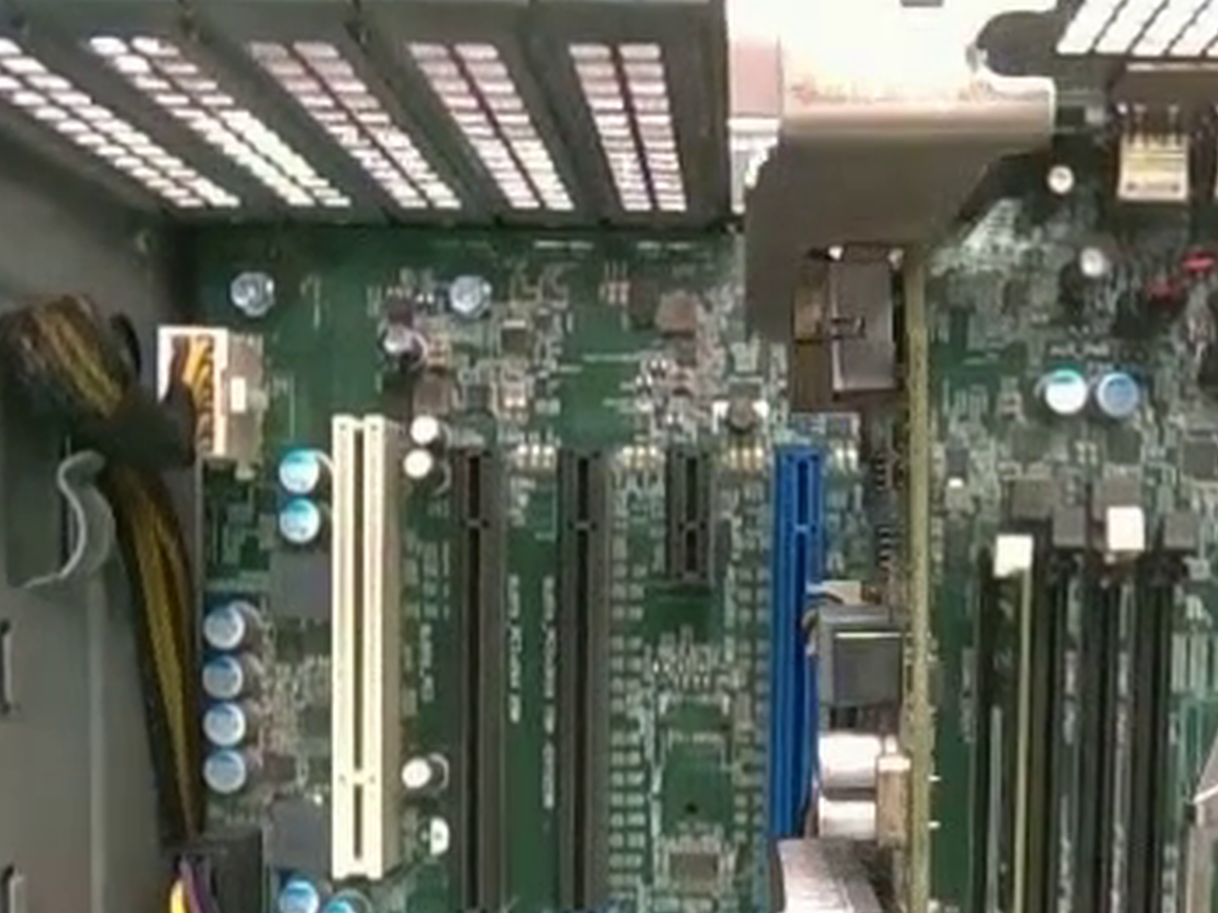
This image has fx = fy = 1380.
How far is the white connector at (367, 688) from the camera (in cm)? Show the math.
Real size: about 8.5 cm
Edge pixels: (367, 418), (367, 876)
Apparent size = 876 - 418 = 458 px
Depth = focal length * real size / apparent size = 1380 * 8.5 / 458 = 25.6 cm
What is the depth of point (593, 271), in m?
0.265
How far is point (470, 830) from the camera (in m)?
0.263
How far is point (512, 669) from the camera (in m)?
0.268
